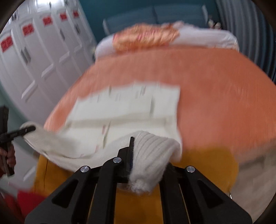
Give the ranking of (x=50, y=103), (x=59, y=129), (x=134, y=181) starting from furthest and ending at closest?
(x=50, y=103) > (x=59, y=129) > (x=134, y=181)

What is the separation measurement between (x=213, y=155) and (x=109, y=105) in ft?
1.383

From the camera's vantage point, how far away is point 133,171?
0.071m

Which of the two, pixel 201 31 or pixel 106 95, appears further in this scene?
pixel 201 31

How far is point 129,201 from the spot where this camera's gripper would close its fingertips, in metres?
0.191

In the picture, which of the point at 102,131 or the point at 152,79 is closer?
the point at 102,131

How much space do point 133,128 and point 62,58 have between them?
5.412 feet

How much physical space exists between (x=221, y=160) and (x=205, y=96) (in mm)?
247

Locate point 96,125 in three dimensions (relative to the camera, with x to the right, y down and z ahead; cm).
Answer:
(-15.9, 4.9, 38.2)

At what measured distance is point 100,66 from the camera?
3.099 feet

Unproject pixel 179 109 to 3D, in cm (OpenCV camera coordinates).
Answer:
(14.1, -1.2, 34.6)

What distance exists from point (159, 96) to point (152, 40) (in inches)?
31.26

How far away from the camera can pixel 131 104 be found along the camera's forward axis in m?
0.415

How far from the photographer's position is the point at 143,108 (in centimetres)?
37.9

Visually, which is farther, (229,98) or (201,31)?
(201,31)

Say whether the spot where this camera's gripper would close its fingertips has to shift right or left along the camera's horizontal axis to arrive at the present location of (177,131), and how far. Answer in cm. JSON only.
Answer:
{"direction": "right", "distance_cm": 10.9}

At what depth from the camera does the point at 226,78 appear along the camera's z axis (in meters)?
0.383

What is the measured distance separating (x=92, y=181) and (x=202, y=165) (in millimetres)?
251

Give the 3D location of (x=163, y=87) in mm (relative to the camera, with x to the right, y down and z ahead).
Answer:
(105, -107, 436)

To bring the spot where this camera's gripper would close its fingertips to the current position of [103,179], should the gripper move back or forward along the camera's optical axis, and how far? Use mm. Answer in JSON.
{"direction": "back", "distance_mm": 71}

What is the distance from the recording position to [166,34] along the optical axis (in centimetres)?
78.2

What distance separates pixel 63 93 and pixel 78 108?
43.19 inches

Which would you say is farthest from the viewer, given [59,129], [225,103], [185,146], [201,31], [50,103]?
[50,103]

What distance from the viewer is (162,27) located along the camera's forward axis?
1.007 m

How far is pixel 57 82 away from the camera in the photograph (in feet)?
3.715

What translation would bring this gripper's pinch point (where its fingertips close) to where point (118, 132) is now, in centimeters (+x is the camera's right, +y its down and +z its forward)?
(-6.6, 2.8, 20.6)

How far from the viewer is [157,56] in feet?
2.410
